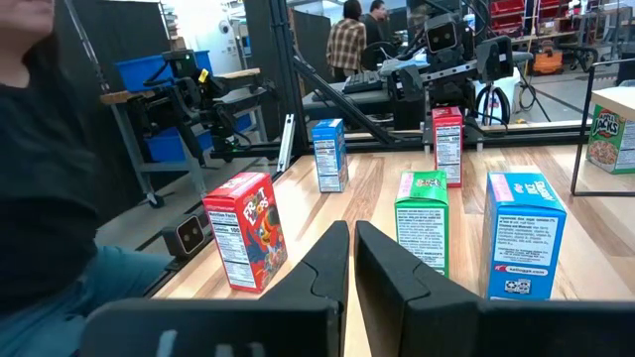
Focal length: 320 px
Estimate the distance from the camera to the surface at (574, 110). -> The depth of the surface at (574, 110) is 126.5 inches.
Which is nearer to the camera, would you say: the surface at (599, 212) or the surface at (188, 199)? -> Checking the surface at (599, 212) against the surface at (188, 199), the one with less depth is the surface at (599, 212).
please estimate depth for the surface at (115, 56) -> The surface at (115, 56) has a depth from the camera of 91.0 inches.
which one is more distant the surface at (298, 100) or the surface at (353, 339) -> Between the surface at (298, 100) and the surface at (353, 339), the one lying at greater depth is the surface at (298, 100).
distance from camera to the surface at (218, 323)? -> The distance between the lens and the surface at (218, 323) is 1.4 inches.
